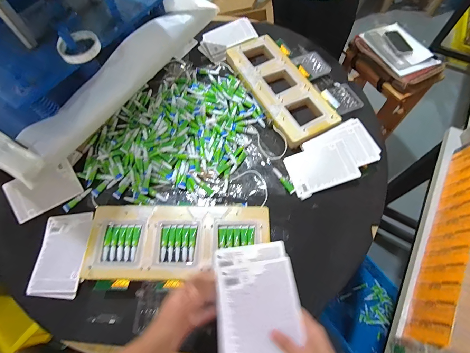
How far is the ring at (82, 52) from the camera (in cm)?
57.6
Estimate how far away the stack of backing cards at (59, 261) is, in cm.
59.8
